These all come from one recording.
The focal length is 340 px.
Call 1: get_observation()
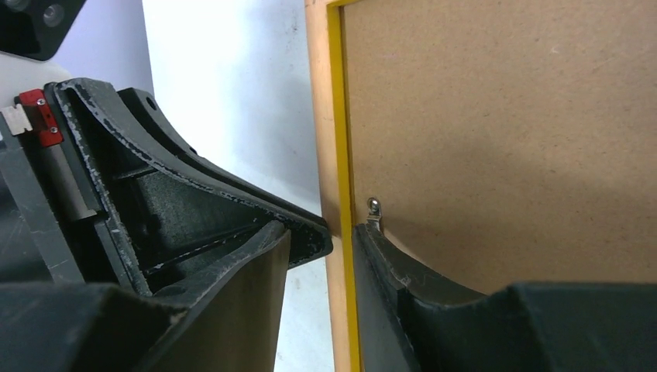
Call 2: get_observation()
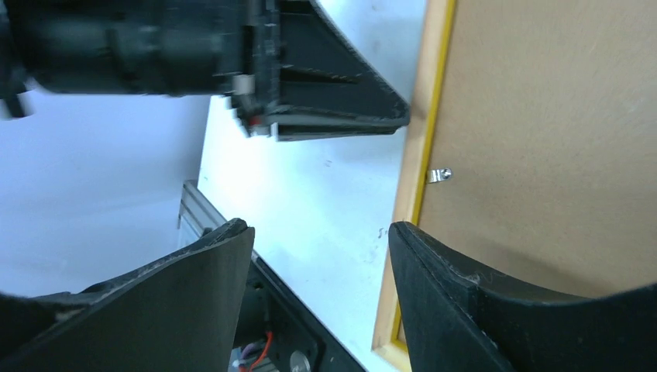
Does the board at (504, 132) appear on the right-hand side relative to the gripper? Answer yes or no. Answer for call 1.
Yes.

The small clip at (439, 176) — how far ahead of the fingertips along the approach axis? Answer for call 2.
Roughly 6.5 cm.

